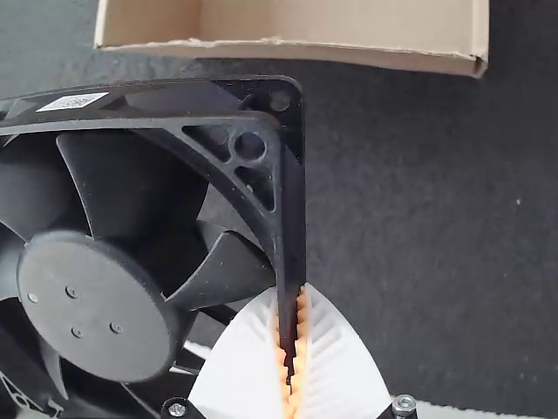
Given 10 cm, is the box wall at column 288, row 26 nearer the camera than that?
No.

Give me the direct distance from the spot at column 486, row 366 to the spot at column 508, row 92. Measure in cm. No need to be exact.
My estimate is 16 cm.

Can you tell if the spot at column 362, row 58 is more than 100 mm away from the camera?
Yes.

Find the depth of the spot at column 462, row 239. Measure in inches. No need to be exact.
About 10 in from the camera.

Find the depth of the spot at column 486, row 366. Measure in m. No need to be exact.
It's roughly 0.25 m from the lens.

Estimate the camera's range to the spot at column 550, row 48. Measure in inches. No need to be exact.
8 in from the camera.

